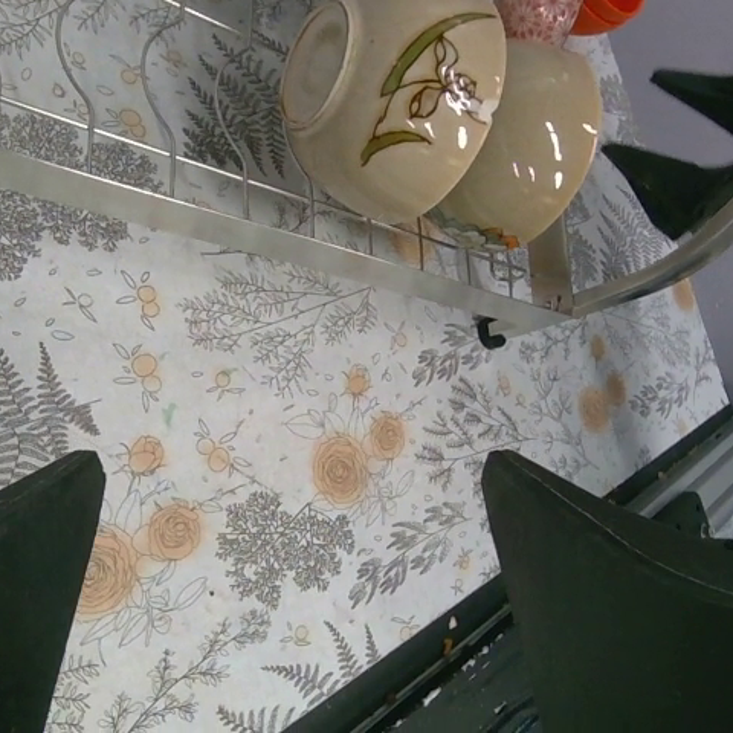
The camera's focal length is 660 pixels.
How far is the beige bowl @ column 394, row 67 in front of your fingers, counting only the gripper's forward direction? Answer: Roughly 7.5 inches
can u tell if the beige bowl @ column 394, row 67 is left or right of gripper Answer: Right
